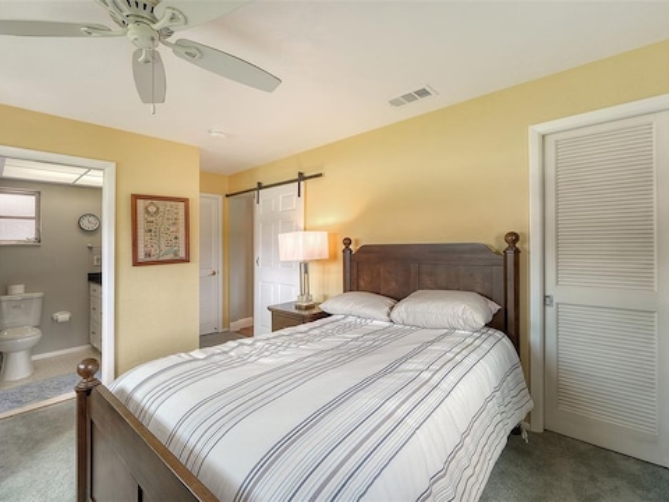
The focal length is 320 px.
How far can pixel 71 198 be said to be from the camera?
4104mm

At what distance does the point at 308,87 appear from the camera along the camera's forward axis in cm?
226

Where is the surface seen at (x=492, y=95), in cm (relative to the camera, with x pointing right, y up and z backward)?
(117, 115, -241)

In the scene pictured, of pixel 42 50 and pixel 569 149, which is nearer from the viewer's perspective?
pixel 42 50

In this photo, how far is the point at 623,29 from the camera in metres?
1.74

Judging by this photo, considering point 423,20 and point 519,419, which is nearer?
point 423,20

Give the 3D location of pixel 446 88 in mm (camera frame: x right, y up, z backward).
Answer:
(802, 1162, -2330)

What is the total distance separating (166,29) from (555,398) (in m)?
3.05

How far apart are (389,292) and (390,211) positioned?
742 millimetres

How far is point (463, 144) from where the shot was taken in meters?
2.56

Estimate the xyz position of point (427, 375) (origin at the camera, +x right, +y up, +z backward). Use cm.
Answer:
(40, -53, -139)

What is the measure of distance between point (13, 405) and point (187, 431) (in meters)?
2.81

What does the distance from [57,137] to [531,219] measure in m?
3.76

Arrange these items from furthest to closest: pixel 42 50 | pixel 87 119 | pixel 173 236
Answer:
pixel 173 236 > pixel 87 119 > pixel 42 50

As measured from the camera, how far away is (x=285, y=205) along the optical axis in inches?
156

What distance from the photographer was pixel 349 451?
0.89 meters

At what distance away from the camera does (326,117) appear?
2799 mm

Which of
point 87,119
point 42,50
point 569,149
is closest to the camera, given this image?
point 42,50

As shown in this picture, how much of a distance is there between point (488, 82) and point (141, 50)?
2.12 metres

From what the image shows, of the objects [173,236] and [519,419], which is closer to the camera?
[519,419]

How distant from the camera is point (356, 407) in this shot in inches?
43.4

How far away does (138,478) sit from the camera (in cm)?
99

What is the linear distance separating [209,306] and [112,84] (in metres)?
3.35
